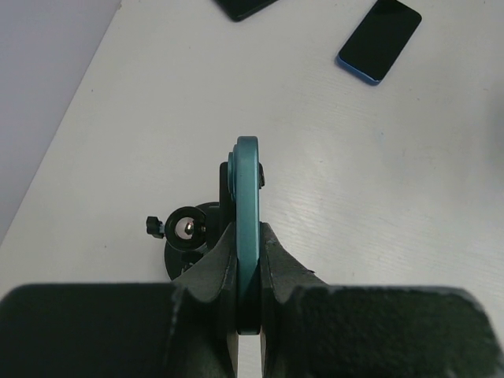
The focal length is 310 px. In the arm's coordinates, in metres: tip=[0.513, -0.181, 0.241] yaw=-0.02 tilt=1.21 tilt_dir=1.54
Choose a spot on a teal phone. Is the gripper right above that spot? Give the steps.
Teal phone: at (248, 197)
Spot straight below the gripper: (250, 229)
Gap right in the picture ≈ -0.002 m
Gap up in the picture ≈ 0.001 m
Picture right, in the arm's axes = (cos(yaw), sin(yaw)) = (cos(-0.02), sin(-0.02)) = (1.000, -0.020)
Picture up, in the arm's axes = (-sin(yaw), cos(yaw)) = (0.020, 1.000)
Move = gap right × picture right + gap up × picture up = -0.002 × (1.000, -0.020) + 0.001 × (0.020, 1.000) = (-0.002, 0.001) m
New position = tip + move = (0.513, -0.181) + (-0.002, 0.001) = (0.511, -0.180) m
Distance to move = √((-0.002)² + 0.001²) = 0.002 m
Lined up (within 0.02 m)? 0.002 < 0.02, so yes
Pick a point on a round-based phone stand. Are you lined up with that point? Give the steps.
Round-based phone stand: at (189, 230)
Spot straight below the gripper: (250, 229)
Gap right in the picture ≈ -0.035 m
Gap up in the picture ≈ 0.006 m
Picture right, in the arm's axes = (cos(yaw), sin(yaw)) = (cos(-0.02), sin(-0.02)) = (1.000, -0.020)
Picture up, in the arm's axes = (-sin(yaw), cos(yaw)) = (0.020, 1.000)
Move = gap right × picture right + gap up × picture up = -0.035 × (1.000, -0.020) + 0.006 × (0.020, 1.000) = (-0.035, 0.007) m
New position = tip + move = (0.513, -0.181) + (-0.035, 0.007) = (0.478, -0.174) m
Distance to move = √((-0.035)² + 0.007²) = 0.036 m
Lined up (within 0.02 m)? 0.036 ≥ 0.02, so no
